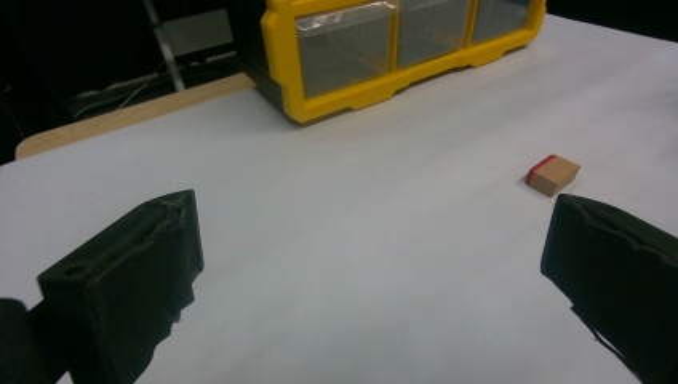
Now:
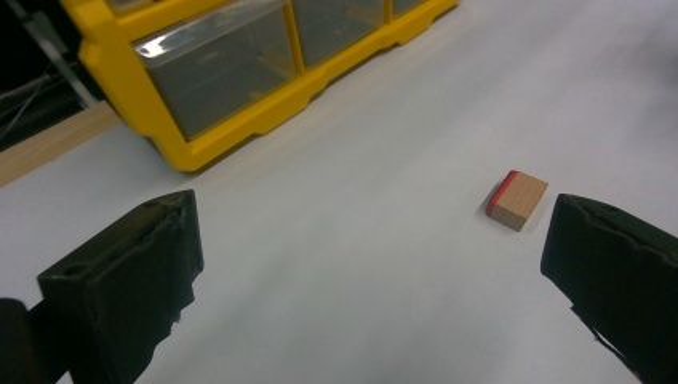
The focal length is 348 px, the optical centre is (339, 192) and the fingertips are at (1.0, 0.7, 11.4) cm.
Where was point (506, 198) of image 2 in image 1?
[544, 169]
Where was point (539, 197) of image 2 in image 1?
[572, 173]
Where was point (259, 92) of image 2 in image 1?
[358, 78]
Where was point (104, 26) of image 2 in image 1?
[283, 3]
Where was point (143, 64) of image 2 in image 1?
[296, 33]
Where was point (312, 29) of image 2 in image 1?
[407, 40]
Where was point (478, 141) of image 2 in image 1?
[527, 136]
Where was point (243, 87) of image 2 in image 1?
[345, 75]
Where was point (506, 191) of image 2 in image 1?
[544, 165]
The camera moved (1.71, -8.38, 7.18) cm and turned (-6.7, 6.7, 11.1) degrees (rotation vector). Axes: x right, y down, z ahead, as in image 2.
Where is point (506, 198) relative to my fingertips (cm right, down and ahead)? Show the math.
Match in image 1: (544, 169)
Lens distortion: small
Without the rotation = (544, 169) rotated by (6.7, -6.7, -11.1) degrees = (485, 96)
Parallax in y = 96 - 198 = -102 px
Pixels from centre = 96 - 192 = -96 px
Depth = (focal length · move down - pixels from centre · move ahead) / parallax = (348 · (-8.38) - (-96) · 7.18) / (-102) = (-2916.24 - (-689.28)) / (-102) = -2226.96 / (-102) = 21.8 cm
Right of the camera = (x - centre x) · depth / focal length = (506 - 339) · 21.8 / 348 = 10.5 cm
Down from the camera = (y - centre y) · depth / focal length = (198 - 192) · 21.8 / 348 = 0.4 cm
From the fingertips = (right, down, depth) - fingertips = (10.5, 0.4, 21.8) - (1.0, 0.7, 11.4) = (9.5, -0.3, 10.4) cm
Would the fingertips close on that exact spot? no
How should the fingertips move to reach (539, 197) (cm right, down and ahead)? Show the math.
Match in image 1: (572, 173)
Lens distortion: small
Without the rotation = (572, 173) rotated by (6.7, -6.7, -11.1) degrees = (510, 96)
Parallax in y = 96 - 197 = -101 px
Pixels from centre = 96 - 192 = -96 px
Depth = (focal length · move down - pixels from centre · move ahead) / parallax = (348 · (-8.38) - (-96) · 7.18) / (-101) = (-2916.24 - (-689.28)) / (-101) = -2226.96 / (-101) = 22.0 cm
Right of the camera = (x - centre x) · depth / focal length = (539 - 339) · 22.0 / 348 = 12.6 cm
Down from the camera = (y - centre y) · depth / focal length = (197 - 192) · 22.0 / 348 = 0.3 cm
From the fingertips = (right, down, depth) - fingertips = (12.6, 0.3, 22.0) - (1.0, 0.7, 11.4) = (11.6, -0.4, 10.6) cm
Would the fingertips close on that exact spot? no
